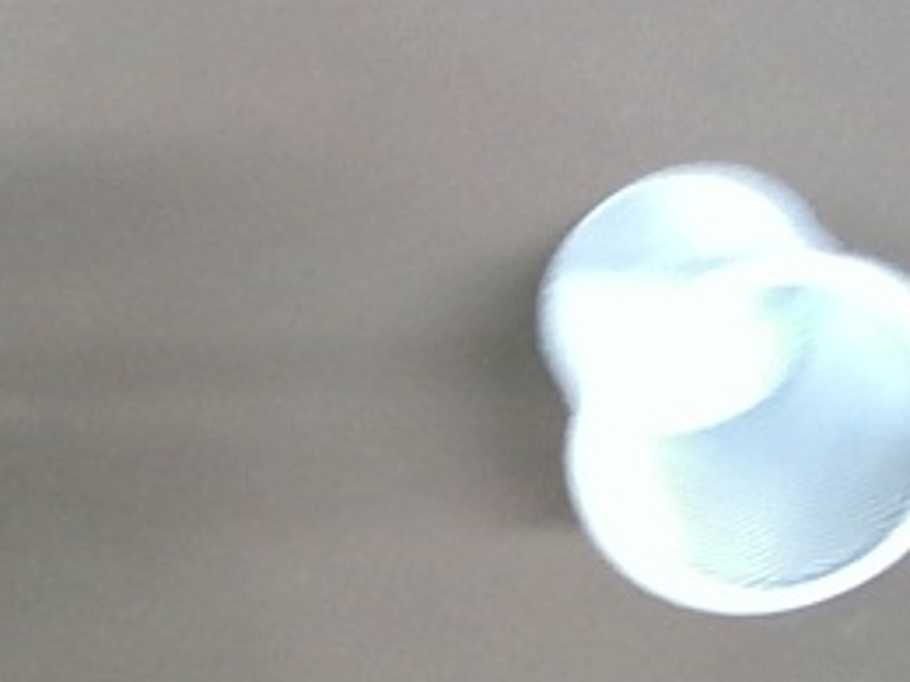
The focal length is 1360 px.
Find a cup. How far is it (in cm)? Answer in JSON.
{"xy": [764, 435], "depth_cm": 38.4}
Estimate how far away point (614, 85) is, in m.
0.378
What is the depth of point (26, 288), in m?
0.397
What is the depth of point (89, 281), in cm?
39.7
